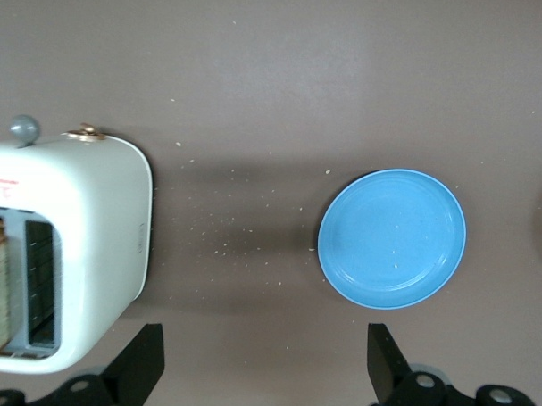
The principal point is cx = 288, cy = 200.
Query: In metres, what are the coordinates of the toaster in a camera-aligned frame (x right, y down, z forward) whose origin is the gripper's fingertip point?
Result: (-0.175, -0.073, 0.135)
